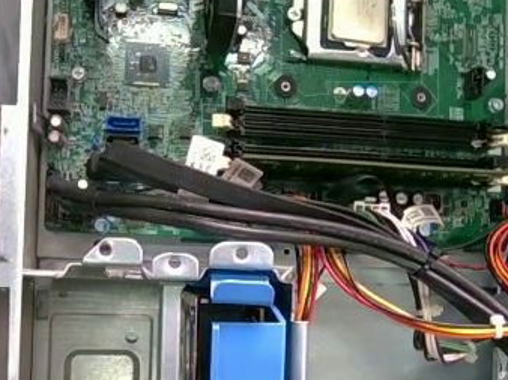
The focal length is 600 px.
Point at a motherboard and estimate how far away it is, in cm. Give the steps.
Location: (304, 45)
Edges: (48, 69), (505, 69)
Span in pixels = 505 - 48 = 457 px
True span ≈ 24.5 cm
Distance from the camera = focal length · true span / span in pixels = 600 · 24.5 / 457 = 32.2 cm
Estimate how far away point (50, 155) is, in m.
0.290
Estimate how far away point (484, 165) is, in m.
0.310
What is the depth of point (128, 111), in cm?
29.7
